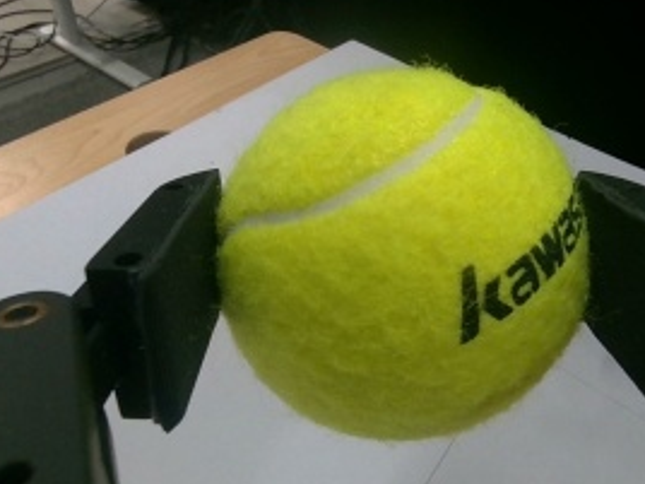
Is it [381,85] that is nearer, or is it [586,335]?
[381,85]

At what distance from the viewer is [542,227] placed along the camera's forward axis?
6.6 centimetres

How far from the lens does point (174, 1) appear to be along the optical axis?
1786 millimetres

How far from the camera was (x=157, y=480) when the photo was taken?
239 millimetres

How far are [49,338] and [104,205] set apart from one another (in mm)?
317

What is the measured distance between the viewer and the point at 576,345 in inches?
12.09

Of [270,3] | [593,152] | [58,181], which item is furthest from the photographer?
[270,3]

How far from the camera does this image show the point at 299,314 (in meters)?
0.067

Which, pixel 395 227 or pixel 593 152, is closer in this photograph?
pixel 395 227

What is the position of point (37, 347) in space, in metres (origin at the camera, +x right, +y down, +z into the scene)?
(-0.034, 0.013, 0.066)

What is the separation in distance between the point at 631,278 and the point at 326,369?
0.053 metres

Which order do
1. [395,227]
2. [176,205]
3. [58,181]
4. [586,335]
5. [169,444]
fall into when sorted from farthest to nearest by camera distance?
[58,181]
[586,335]
[169,444]
[176,205]
[395,227]

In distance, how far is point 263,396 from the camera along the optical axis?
271 mm

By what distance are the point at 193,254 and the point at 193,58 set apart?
193.3 centimetres

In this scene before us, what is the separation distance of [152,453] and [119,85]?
5.540 ft

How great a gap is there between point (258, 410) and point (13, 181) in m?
0.274

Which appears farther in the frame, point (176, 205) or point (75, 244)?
point (75, 244)

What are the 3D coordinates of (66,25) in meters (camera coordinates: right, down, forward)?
(-0.836, -0.710, 1.787)

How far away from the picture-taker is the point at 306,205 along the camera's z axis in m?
0.067

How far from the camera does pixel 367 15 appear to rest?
4.430 feet

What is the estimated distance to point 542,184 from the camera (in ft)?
0.223

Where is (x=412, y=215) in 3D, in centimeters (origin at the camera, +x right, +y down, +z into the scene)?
(1.1, -0.3, 6.2)

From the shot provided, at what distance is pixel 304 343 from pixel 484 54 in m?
1.205
